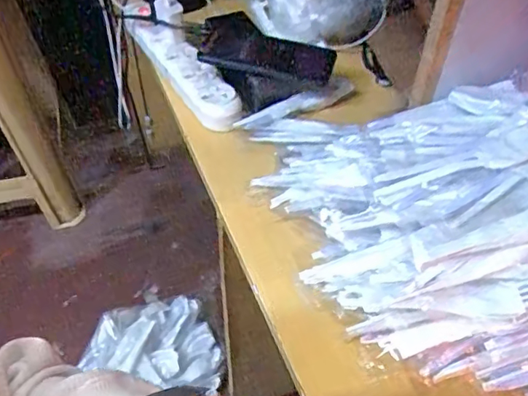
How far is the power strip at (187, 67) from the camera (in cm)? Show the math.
Edge pixels: (137, 1), (224, 132)
Actual size ≈ 20.2 cm
Size in pixels = √((224 − 137)² + (132 − 1)²) = 157 px
Focal length ≈ 530 px
Depth = focal length × actual size ÷ size in pixels = 530 × 20.2 ÷ 157 = 68.2 cm
